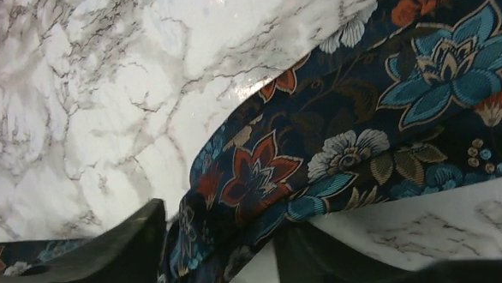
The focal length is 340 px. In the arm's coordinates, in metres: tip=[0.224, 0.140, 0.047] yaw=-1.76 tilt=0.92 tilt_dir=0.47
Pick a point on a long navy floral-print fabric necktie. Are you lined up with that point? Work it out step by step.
Long navy floral-print fabric necktie: pixel (387, 113)
Going straight down, the gripper lands at: (262, 189)
Offset right in the image ≈ 0.065 m
Offset up in the image ≈ 0.041 m
Image right, in the arm's axes = (cos(yaw), sin(yaw)) = (cos(-1.76), sin(-1.76)) = (-0.188, -0.982)
Image up, in the arm's axes = (-sin(yaw), cos(yaw)) = (0.982, -0.188)
Move = offset right · image right + offset up · image up = 0.065 · (-0.188, -0.982) + 0.041 · (0.982, -0.188) = (0.028, -0.072) m
Target = tip + move = (0.224, 0.140) + (0.028, -0.072) = (0.252, 0.068) m
Distance to move = √(0.028² + (-0.072)²) = 0.077 m
Lined up (within 0.02 m)? 0.077 ≥ 0.02, so no
